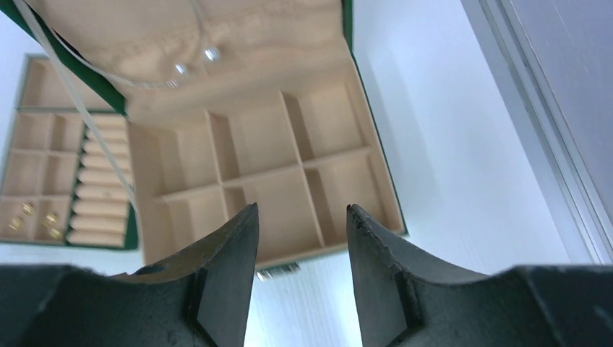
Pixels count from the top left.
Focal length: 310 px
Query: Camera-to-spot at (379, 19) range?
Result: approx. 35.8 cm
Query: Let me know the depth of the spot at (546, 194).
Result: approx. 31.8 cm
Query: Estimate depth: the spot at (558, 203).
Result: approx. 31.8 cm
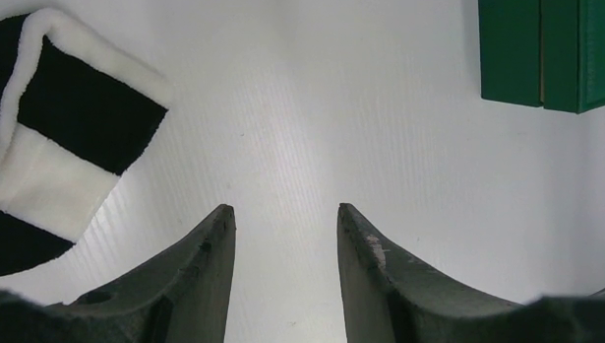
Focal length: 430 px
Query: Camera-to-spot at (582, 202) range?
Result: approx. 46.8 cm
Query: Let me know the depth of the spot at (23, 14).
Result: approx. 22.7 cm
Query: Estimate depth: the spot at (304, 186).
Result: approx. 33.6 cm
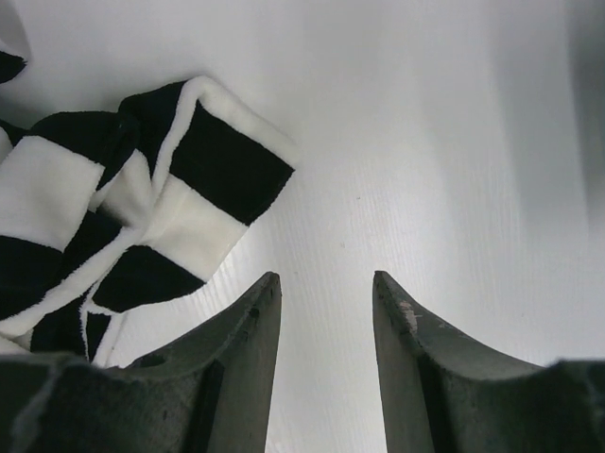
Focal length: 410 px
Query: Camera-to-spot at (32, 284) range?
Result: approx. 21.2 cm
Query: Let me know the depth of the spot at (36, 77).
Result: approx. 27.4 cm
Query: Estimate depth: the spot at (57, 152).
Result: approx. 21.9 cm
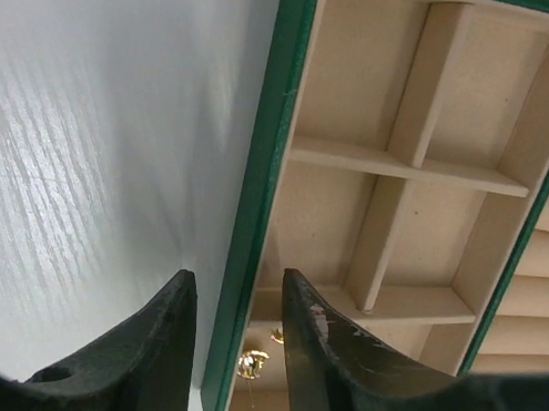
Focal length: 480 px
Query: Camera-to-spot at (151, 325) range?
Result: approx. 9.5 cm
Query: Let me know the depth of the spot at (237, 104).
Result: approx. 13.9 cm
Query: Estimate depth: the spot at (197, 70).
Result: approx. 13.2 cm
